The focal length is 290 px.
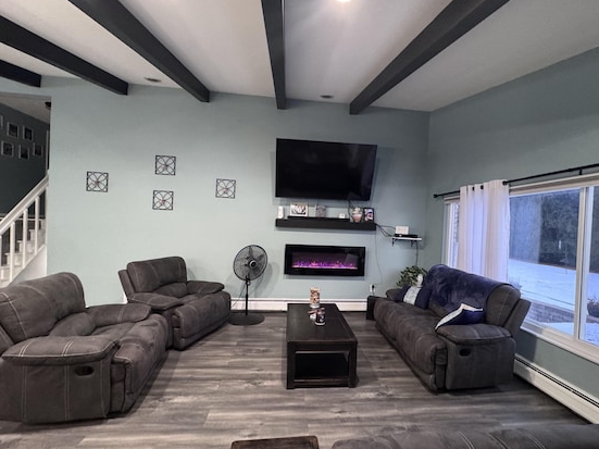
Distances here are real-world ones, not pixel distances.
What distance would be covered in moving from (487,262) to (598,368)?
1.26 m

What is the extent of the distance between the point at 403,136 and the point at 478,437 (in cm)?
424

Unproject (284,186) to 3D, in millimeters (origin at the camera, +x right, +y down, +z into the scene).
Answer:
(-213, -570, 4423)

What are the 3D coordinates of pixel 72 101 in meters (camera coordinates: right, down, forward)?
(-3.14, -1.70, 4.30)

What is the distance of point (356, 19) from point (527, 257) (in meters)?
2.97

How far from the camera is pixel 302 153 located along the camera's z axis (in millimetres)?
4329

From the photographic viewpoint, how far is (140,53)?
2940mm

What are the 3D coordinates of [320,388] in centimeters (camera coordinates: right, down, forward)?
(19, 144, 250)

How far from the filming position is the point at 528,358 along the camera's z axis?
268 centimetres

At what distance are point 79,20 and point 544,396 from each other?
531cm

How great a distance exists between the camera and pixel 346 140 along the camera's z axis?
4.60 meters

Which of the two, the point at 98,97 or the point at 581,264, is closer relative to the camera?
the point at 581,264

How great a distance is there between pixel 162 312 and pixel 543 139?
4.18m

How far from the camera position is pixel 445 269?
11.5 feet

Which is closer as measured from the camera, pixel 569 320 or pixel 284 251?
pixel 569 320

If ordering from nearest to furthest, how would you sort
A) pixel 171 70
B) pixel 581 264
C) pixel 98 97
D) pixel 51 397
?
1. pixel 51 397
2. pixel 581 264
3. pixel 171 70
4. pixel 98 97

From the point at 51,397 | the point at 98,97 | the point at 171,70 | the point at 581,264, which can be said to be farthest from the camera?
the point at 98,97

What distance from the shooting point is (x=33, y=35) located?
10.1 feet

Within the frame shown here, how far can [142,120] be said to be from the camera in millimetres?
4389

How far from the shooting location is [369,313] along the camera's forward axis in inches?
164

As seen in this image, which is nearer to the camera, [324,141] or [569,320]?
[569,320]

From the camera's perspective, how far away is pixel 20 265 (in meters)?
4.46

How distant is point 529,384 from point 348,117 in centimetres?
403
